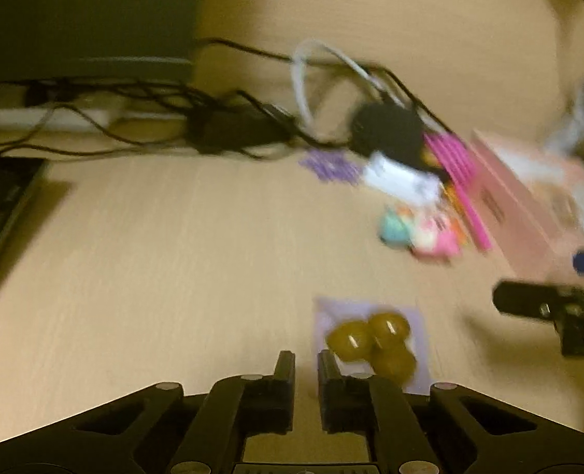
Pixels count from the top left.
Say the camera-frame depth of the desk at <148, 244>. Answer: It's 25 centimeters away.
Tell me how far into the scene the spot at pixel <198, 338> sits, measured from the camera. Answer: Close to 20 centimeters.
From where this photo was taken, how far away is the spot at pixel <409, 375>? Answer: Looks like 20 centimeters.
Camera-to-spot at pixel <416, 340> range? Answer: I'd estimate 22 centimeters.
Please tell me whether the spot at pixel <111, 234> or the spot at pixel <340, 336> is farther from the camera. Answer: The spot at pixel <111, 234> is deeper.
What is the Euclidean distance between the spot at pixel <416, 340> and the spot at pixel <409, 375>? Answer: Estimated: 3 centimeters.
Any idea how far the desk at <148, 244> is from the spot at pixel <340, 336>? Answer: Best guess: 14 centimeters.
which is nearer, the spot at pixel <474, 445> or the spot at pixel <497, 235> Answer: The spot at pixel <474, 445>.
